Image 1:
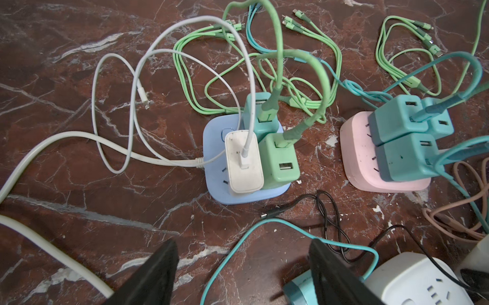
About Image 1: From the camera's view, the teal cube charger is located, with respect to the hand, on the right.
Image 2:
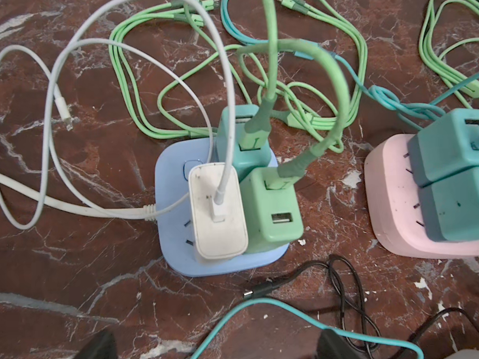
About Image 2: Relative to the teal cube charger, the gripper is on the left.
